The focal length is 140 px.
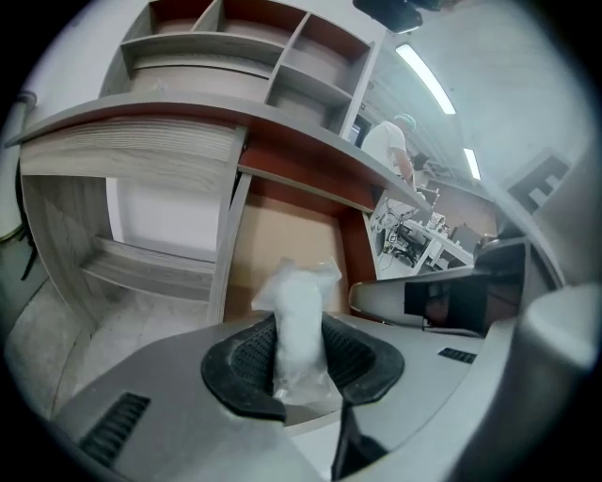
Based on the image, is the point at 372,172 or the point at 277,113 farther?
the point at 372,172

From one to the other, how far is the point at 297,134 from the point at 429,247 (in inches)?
93.92

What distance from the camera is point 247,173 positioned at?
0.144 metres

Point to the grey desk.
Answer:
(141, 141)

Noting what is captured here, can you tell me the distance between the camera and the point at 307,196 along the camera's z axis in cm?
21.6

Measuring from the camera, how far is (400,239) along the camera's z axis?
2.636 meters

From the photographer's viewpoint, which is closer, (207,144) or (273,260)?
(207,144)

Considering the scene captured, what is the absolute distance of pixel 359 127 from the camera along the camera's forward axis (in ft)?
8.903

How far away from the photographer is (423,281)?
64 mm

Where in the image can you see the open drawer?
[282,235]

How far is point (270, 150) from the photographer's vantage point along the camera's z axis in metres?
0.142

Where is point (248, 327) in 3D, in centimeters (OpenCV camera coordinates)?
(-3.3, 5.4, 7.8)

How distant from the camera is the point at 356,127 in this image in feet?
8.943

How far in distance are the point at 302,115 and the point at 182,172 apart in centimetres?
51.7

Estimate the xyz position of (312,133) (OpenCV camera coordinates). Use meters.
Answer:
(0.010, -0.090, 0.100)

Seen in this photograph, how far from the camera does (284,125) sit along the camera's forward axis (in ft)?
0.306

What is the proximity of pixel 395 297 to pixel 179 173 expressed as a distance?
0.226 metres

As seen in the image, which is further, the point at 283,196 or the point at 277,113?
the point at 283,196

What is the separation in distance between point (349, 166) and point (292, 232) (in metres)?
0.121
